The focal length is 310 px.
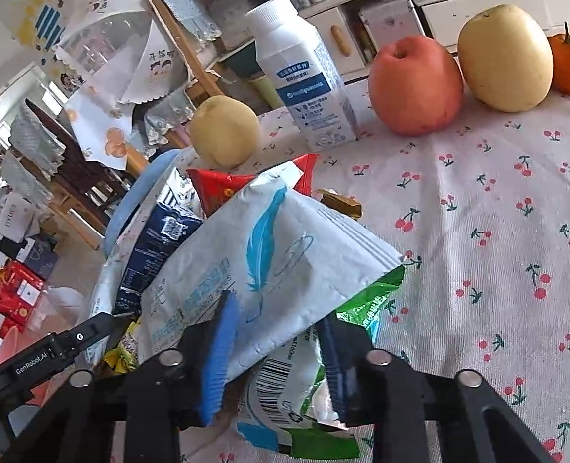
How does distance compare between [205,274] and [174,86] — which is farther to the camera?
[174,86]

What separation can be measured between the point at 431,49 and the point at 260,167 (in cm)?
19.8

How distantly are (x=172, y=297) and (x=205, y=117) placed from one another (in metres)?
0.22

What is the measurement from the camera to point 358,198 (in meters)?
0.21

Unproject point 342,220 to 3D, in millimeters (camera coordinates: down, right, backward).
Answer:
(-4, 22, -116)

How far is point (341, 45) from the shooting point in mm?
1065

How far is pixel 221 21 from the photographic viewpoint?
120.4 centimetres

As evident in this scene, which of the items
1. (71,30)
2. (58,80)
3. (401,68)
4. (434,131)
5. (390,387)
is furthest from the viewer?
(58,80)

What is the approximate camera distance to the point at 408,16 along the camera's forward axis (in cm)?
85.2

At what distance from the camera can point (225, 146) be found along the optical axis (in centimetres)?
30.5

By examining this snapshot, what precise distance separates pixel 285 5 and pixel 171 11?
1.17 m

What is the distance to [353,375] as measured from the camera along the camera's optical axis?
0.07 m

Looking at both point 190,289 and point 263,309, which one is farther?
point 190,289

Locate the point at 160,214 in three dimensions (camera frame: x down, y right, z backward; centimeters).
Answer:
(-1.0, -7.6, -17.5)

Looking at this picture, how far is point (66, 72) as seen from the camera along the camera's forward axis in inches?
71.73

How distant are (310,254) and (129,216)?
16.01 inches

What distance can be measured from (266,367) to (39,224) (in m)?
3.61

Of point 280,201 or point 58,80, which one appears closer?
point 280,201

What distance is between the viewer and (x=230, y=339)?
0.10 metres

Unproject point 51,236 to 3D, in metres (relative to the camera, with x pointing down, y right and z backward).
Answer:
(0.078, -2.579, -2.675)

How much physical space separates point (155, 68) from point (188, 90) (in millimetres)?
194

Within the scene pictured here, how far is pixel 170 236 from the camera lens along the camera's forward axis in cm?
18.1

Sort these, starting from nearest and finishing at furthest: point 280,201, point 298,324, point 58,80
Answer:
point 298,324 → point 280,201 → point 58,80
